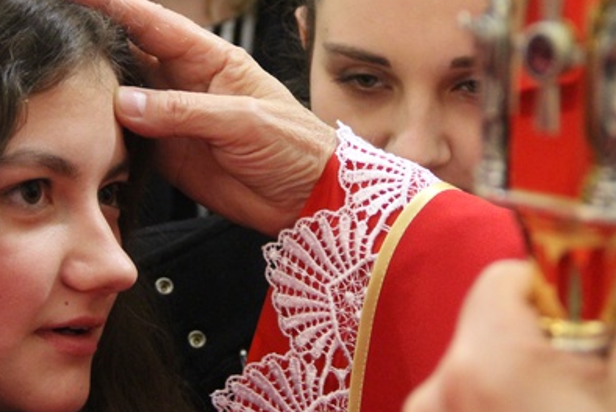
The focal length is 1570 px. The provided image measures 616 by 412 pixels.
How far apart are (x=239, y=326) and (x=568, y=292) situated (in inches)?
51.5

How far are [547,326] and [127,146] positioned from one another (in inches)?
41.7

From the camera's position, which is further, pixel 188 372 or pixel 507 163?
pixel 188 372

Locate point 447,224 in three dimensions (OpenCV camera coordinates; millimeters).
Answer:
(161, 22, 1813)

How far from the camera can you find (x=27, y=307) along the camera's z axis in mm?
1762

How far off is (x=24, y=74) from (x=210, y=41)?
0.93 ft

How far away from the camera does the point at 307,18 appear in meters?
2.56

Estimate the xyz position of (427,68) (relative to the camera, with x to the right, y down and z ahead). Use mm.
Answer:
(171, -197, 2258)

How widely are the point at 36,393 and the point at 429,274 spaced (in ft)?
1.53

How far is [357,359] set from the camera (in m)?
1.79

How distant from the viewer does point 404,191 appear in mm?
1870

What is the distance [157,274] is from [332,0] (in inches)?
19.7

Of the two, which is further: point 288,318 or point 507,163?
point 288,318

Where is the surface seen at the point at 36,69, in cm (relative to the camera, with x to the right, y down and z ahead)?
(-31, -16, 180)

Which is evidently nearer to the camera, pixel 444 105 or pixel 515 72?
pixel 515 72

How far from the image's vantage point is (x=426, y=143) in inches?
89.1

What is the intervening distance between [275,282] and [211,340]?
0.39m

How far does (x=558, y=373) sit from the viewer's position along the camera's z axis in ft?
3.14

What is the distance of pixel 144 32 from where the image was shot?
1.99m

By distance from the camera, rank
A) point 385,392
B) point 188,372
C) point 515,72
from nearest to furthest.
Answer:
point 515,72
point 385,392
point 188,372

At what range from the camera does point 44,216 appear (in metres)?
1.79

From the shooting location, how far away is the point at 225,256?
7.43ft

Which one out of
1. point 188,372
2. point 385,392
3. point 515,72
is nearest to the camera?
point 515,72
